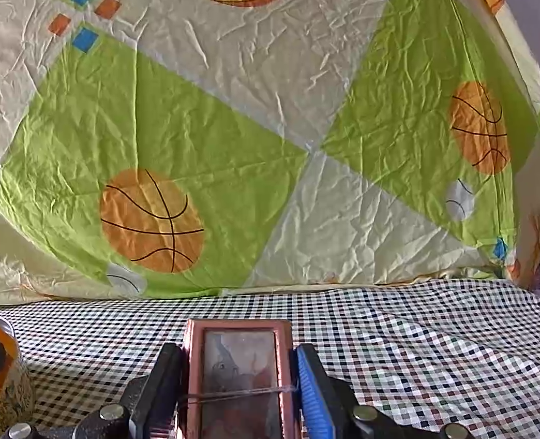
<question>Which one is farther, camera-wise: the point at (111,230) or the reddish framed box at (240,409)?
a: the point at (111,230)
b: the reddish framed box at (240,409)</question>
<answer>a: the point at (111,230)</answer>
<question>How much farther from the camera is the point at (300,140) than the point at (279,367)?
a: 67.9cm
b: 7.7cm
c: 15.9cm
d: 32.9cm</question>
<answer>d: 32.9cm</answer>
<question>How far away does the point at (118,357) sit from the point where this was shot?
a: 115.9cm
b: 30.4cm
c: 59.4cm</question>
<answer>b: 30.4cm</answer>
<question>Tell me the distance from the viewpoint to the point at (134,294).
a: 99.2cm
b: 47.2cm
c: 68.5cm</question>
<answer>b: 47.2cm</answer>
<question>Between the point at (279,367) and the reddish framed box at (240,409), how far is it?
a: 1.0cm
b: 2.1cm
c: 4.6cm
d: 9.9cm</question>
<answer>b: 2.1cm</answer>
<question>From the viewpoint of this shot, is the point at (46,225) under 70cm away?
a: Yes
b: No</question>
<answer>a: Yes</answer>
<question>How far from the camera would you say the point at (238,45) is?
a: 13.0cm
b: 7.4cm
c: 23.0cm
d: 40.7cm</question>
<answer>d: 40.7cm</answer>
